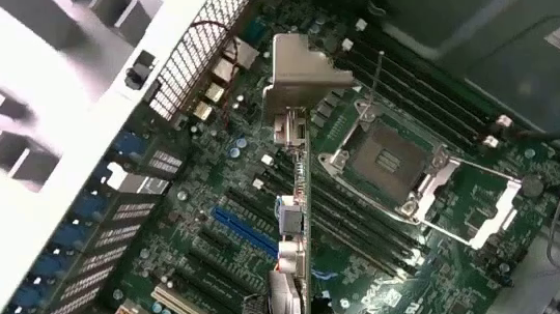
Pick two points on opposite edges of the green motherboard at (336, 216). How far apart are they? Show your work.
Real size ≈ 29.6 cm
Edges: (190, 135), (492, 303)
Size in pixels = sqrt((492 - 190)^2 + (303 - 135)^2) = 346 px
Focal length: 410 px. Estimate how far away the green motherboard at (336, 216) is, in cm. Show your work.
Depth = focal length * real size / size in pixels = 410 * 29.6 / 346 = 35.1 cm
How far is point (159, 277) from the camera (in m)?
0.345
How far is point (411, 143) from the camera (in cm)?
34.5
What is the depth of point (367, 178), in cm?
34.5
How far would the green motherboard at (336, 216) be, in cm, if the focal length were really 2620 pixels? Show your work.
Depth = focal length * real size / size in pixels = 2620 * 29.6 / 346 = 224.1 cm
